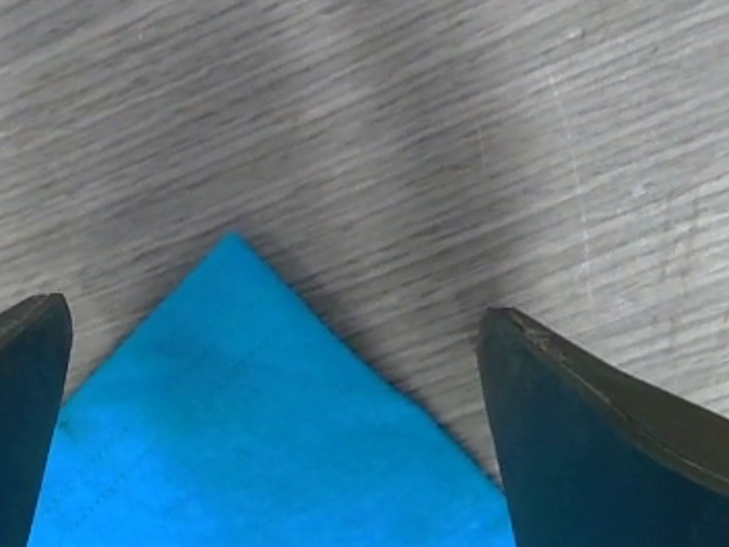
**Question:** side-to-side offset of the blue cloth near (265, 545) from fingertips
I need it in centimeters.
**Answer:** Left: 0.1 centimeters.

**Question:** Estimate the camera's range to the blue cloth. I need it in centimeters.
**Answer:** 16.6 centimeters.

